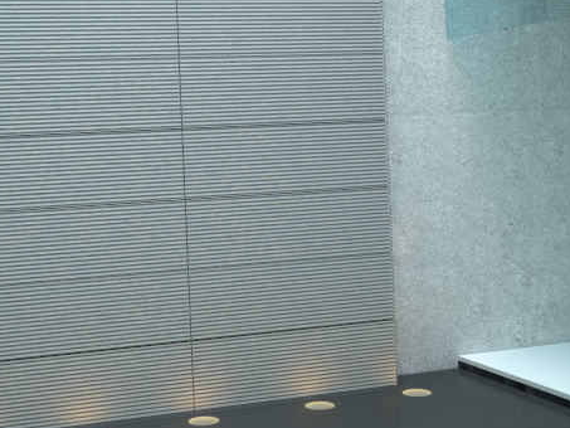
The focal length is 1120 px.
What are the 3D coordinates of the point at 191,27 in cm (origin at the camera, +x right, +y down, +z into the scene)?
(-41, -82, 483)

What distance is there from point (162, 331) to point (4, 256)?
766 millimetres

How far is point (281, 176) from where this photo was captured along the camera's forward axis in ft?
16.5

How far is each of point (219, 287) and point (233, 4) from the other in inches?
49.5

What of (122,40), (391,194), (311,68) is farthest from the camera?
(391,194)

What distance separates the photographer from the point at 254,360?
5.03 metres

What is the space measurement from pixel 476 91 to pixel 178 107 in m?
1.62

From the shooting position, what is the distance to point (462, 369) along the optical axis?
5.59 meters

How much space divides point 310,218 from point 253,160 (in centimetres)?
38

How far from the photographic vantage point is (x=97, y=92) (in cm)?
469

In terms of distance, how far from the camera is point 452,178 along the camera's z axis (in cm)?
557

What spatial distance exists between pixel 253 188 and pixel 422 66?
113 cm

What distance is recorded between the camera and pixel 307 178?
16.7 feet

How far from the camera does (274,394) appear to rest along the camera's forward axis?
5077mm

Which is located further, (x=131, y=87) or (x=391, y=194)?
(x=391, y=194)

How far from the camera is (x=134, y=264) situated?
4.81 metres

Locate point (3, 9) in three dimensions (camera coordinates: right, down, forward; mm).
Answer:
(-1170, -847, 4538)

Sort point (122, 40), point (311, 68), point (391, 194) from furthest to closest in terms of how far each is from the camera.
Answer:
point (391, 194), point (311, 68), point (122, 40)

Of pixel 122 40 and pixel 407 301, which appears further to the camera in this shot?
pixel 407 301

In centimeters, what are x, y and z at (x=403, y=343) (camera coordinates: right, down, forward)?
(57, 63, 552)

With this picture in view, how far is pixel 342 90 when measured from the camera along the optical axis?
5.11 m

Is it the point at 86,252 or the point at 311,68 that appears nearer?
the point at 86,252

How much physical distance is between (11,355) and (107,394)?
45cm
